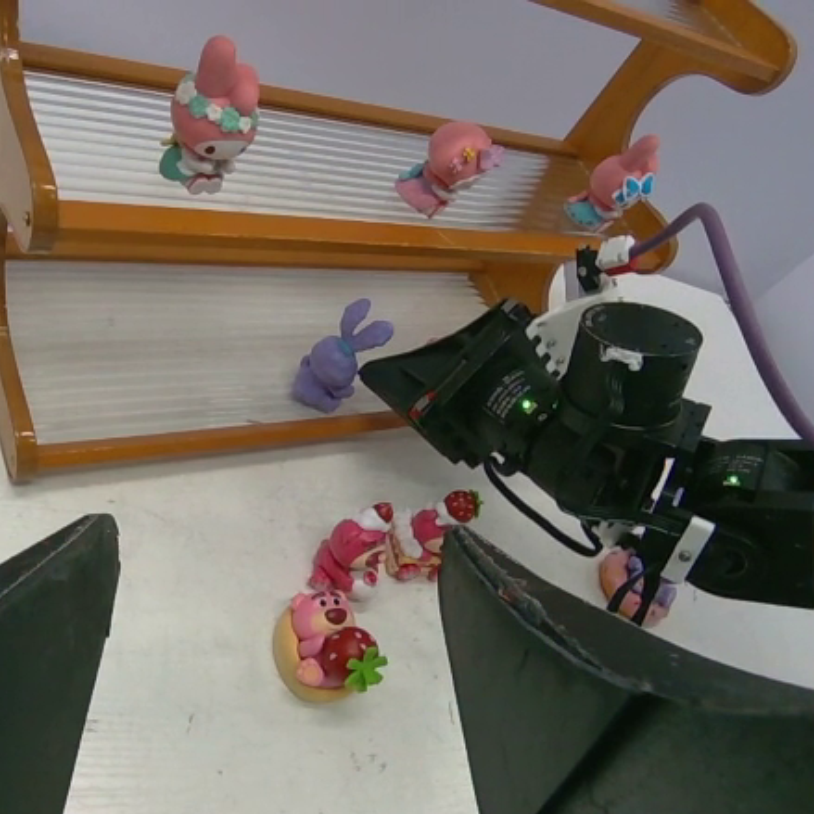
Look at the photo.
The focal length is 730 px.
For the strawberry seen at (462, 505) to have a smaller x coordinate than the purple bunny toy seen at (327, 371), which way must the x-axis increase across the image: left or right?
left

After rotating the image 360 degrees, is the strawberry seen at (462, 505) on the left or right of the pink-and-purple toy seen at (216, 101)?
right

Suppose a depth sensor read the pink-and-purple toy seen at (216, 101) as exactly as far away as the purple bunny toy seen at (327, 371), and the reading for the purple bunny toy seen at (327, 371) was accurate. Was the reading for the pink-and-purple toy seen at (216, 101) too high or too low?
too high

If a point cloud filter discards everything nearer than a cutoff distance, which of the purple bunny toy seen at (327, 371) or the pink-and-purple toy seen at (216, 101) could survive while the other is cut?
the purple bunny toy

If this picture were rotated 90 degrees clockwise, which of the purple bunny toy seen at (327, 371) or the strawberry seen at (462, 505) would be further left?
the strawberry

